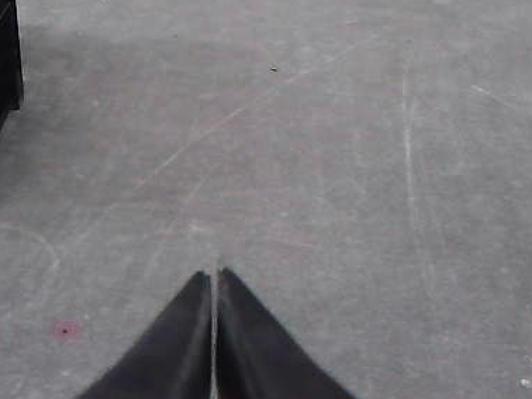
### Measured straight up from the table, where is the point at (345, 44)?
Approx. 0.0 cm

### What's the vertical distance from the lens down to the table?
Approx. 20.6 cm

